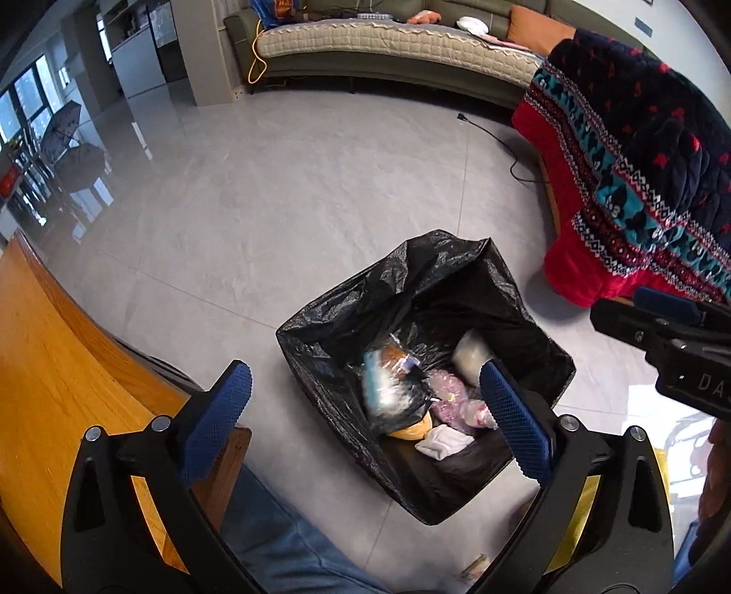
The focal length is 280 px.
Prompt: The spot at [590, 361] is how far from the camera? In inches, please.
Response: That's 21.8 inches.

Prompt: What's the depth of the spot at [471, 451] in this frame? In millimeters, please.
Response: The camera is 382 millimeters from the spot at [471, 451].

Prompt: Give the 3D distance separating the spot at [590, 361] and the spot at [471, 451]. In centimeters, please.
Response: About 46.0 centimeters apart.

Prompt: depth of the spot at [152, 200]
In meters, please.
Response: Its depth is about 0.844 meters.

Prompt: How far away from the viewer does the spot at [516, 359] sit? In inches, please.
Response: That's 17.5 inches.

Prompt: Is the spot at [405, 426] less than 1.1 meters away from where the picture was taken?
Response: yes

